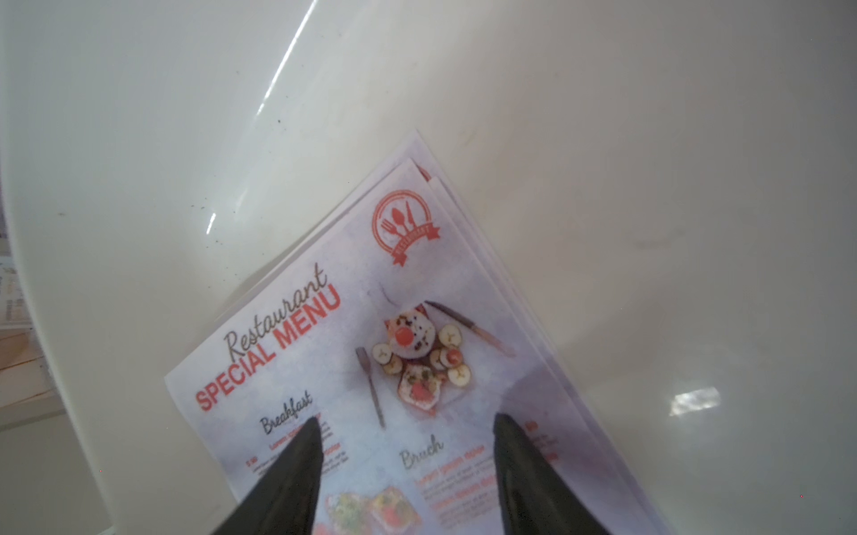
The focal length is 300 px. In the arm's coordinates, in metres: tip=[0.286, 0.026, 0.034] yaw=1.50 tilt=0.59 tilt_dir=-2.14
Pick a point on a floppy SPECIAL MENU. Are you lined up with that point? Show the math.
Floppy SPECIAL MENU: at (385, 337)
Going straight down, the gripper lands at: (431, 410)
Offset right in the image: about -0.020 m
Offset up in the image: about 0.022 m
Image right, in the arm's axes = (cos(yaw), sin(yaw)) = (cos(1.50), sin(1.50)) = (0.071, 0.997)
Image up, in the arm's axes = (-sin(yaw), cos(yaw)) = (-0.997, 0.071)
Move = offset right * image right + offset up * image up = -0.020 * (0.071, 0.997) + 0.022 * (-0.997, 0.071) = (-0.023, -0.018) m
Goal = tip + move = (0.286, 0.026) + (-0.023, -0.018) = (0.263, 0.008) m
Length of the move = sqrt((-0.023)^2 + (-0.018)^2) = 0.029 m
Lined up (within 0.02 m)? 0.029 >= 0.02, so no
